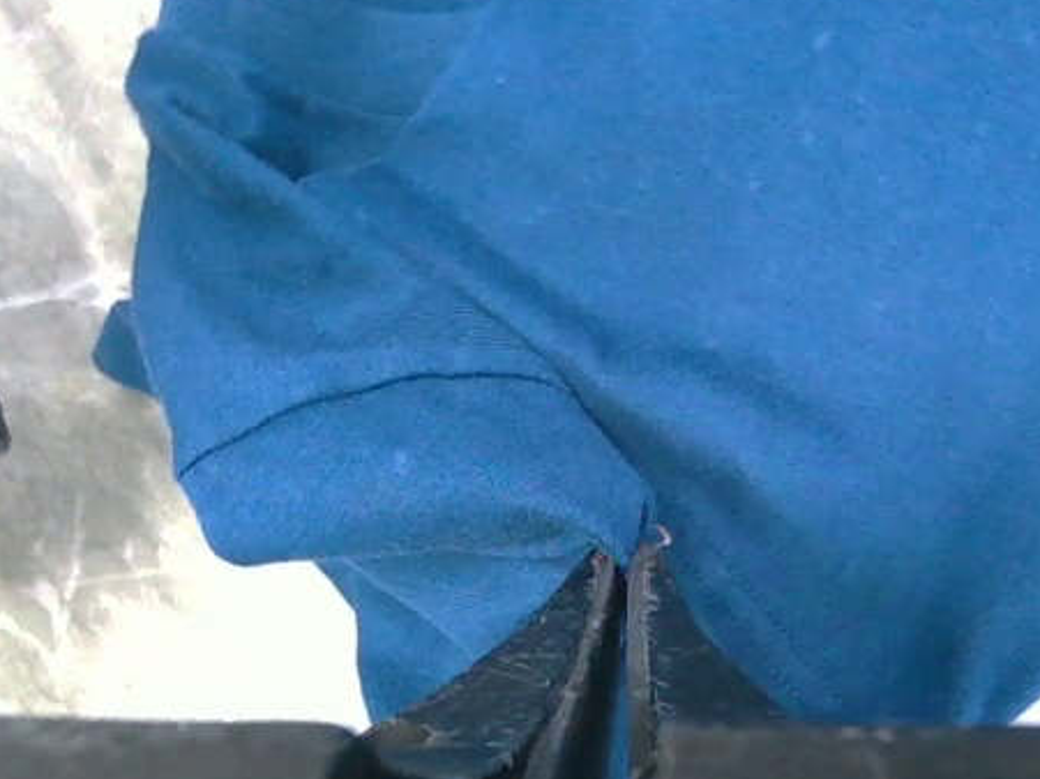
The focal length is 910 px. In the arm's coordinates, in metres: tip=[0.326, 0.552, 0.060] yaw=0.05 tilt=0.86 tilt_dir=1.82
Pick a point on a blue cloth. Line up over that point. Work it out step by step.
Blue cloth: at (912, 256)
Spot straight below the gripper: (666, 546)
Error right in the image ~ 0.046 m
Error up in the image ~ 0.054 m
Image right, in the arm's axes = (cos(yaw), sin(yaw)) = (cos(0.05), sin(0.05)) = (0.999, 0.050)
Image up, in the arm's axes = (-sin(yaw), cos(yaw)) = (-0.050, 0.999)
Move = error right * image right + error up * image up = 0.046 * (0.999, 0.050) + 0.054 * (-0.050, 0.999) = (0.043, 0.056) m
Goal = tip + move = (0.326, 0.552) + (0.043, 0.056) = (0.369, 0.608) m
Length of the move = sqrt(0.043**2 + 0.056**2) = 0.071 m
Already lined up (within 0.02 m)? 0.071 >= 0.02, so no
